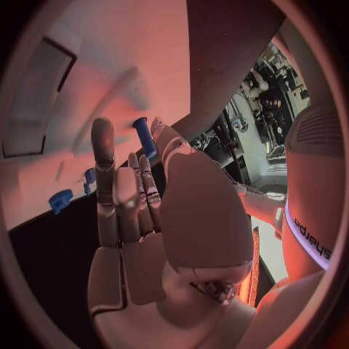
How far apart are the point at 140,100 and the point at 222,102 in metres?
0.269

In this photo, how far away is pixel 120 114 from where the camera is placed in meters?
0.090

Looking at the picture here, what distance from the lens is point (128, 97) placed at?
0.080 meters

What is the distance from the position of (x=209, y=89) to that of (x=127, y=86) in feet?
0.521

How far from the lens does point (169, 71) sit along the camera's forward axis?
80 mm

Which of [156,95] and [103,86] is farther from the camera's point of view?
[156,95]

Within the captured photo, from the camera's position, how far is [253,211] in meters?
0.352

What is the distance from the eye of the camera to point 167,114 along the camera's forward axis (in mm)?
158

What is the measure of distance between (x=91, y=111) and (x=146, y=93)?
59 mm

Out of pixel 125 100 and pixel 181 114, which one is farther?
pixel 181 114

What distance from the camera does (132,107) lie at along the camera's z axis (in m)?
0.094

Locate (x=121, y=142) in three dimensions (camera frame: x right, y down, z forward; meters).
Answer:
(-0.084, -0.041, 0.143)

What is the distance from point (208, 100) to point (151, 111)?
0.502 feet

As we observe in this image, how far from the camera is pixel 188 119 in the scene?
247 mm

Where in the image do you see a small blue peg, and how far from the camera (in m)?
[145,135], 0.118 m

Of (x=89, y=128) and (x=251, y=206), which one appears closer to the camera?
(x=89, y=128)

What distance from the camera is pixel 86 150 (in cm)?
9.9

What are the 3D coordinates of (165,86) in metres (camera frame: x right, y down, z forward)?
(-0.008, -0.082, 0.098)
